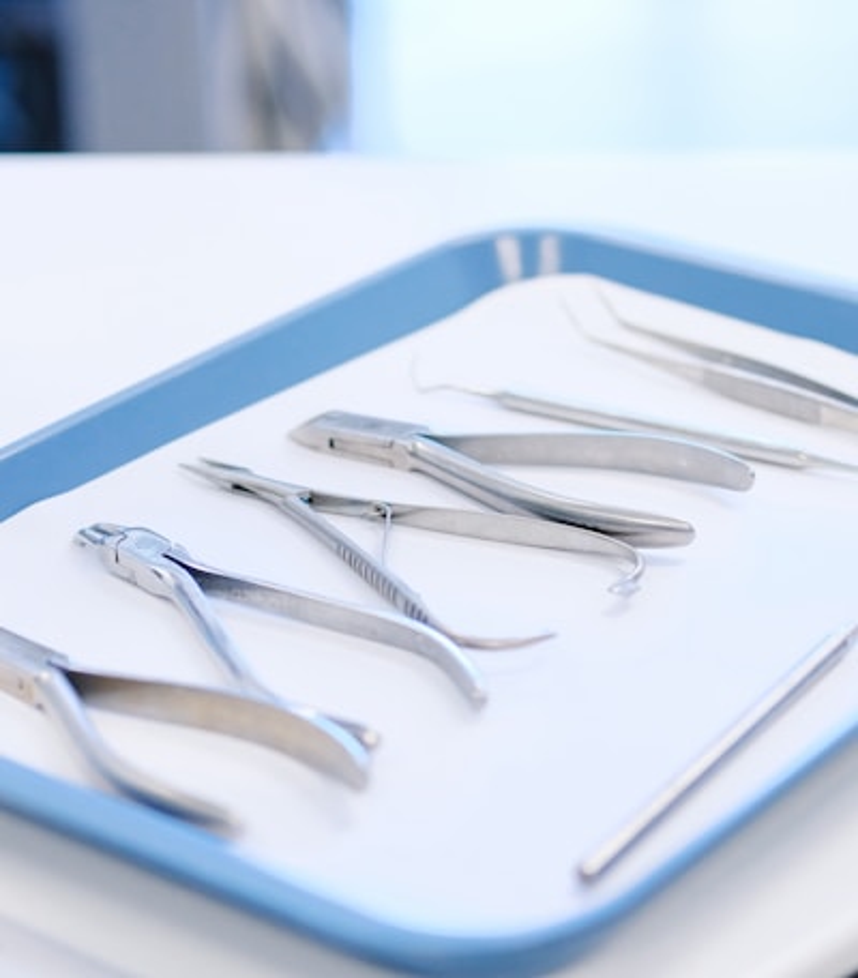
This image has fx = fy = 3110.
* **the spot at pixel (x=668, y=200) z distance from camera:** 47.5 inches.
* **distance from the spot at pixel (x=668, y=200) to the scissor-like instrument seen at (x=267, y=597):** 16.8 inches.
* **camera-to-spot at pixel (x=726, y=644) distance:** 32.2 inches.
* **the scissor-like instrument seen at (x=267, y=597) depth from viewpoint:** 32.6 inches.
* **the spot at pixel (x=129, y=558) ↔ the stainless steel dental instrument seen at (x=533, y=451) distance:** 5.4 inches.
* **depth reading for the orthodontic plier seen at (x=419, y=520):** 34.6 inches.
